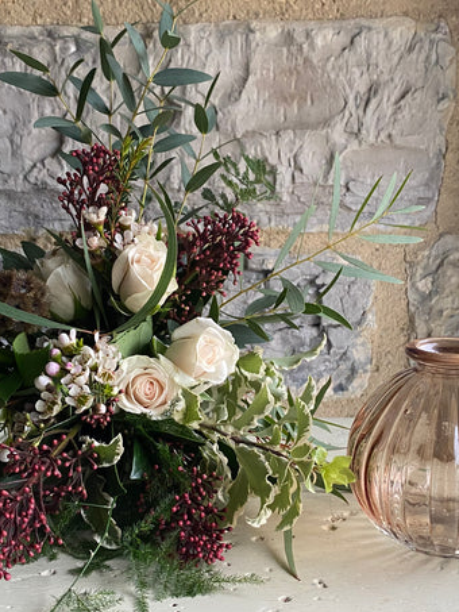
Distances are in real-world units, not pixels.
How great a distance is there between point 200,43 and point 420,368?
490 millimetres

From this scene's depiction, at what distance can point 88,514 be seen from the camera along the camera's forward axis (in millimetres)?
677

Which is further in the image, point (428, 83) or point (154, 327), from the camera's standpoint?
point (428, 83)

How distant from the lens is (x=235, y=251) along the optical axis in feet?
2.30

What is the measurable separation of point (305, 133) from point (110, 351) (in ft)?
1.54

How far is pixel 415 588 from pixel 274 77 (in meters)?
0.59

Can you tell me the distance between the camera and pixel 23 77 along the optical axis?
0.77 meters

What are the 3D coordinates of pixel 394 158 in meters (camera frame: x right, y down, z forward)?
(0.18, -0.16, 1.03)

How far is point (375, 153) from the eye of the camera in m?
1.02

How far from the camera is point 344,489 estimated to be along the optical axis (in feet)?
2.58

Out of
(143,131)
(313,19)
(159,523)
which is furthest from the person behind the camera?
(313,19)

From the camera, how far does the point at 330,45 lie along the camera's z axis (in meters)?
1.00

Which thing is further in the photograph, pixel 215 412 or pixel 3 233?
pixel 3 233

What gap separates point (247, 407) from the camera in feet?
2.27

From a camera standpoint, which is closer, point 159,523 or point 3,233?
point 159,523

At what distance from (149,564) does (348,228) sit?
51cm

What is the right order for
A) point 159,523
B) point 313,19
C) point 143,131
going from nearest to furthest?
point 159,523 → point 143,131 → point 313,19

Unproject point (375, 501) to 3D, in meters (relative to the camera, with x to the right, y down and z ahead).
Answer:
(0.10, 0.14, 0.66)

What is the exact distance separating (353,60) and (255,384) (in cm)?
45

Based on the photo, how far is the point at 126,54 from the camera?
39.5 inches

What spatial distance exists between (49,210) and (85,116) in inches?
4.4

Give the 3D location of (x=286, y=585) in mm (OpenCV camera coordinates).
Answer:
(39, 190, 631)

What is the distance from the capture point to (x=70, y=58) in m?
1.00
